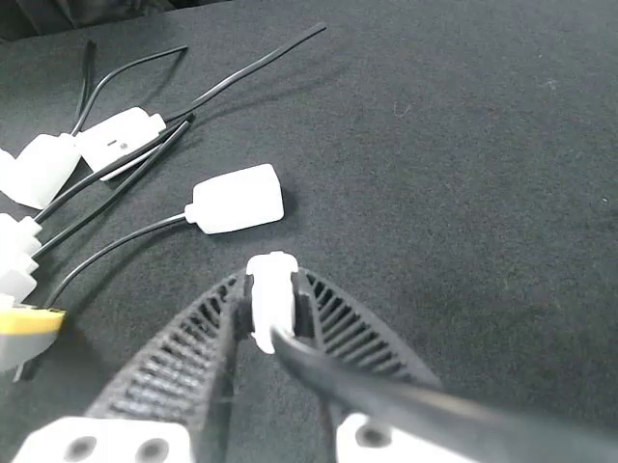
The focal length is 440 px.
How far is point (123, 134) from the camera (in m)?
0.282
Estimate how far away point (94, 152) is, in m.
0.280
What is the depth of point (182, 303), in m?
0.231
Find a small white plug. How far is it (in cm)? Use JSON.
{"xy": [243, 198], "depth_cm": 23.6}
